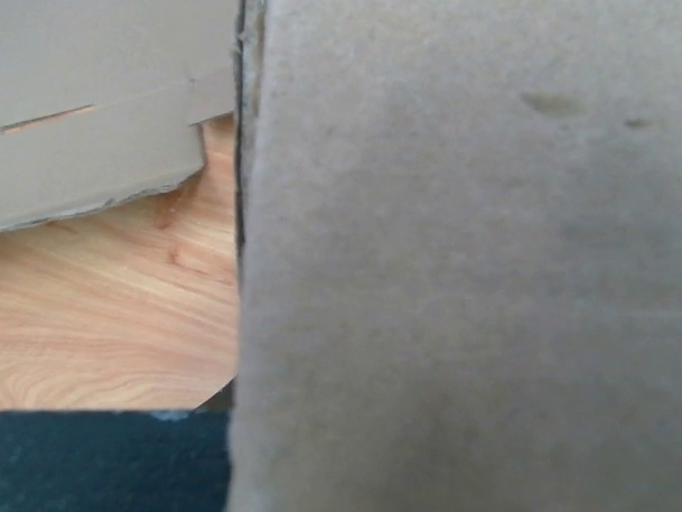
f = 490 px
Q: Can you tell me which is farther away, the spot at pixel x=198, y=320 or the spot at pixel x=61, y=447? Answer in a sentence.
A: In terms of distance to the camera, between the spot at pixel x=198, y=320 and the spot at pixel x=61, y=447 the larger belongs to the spot at pixel x=198, y=320.
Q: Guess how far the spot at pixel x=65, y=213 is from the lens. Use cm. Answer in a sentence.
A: From where the picture was taken, the spot at pixel x=65, y=213 is about 24.1 centimeters away.
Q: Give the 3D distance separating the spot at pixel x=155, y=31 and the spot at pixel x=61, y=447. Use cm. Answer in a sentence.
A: distance from the spot at pixel x=155, y=31 to the spot at pixel x=61, y=447 is roughly 31.9 centimeters
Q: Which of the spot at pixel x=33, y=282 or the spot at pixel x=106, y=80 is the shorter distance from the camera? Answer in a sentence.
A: Out of the spot at pixel x=33, y=282 and the spot at pixel x=106, y=80, closest to the camera is the spot at pixel x=33, y=282.
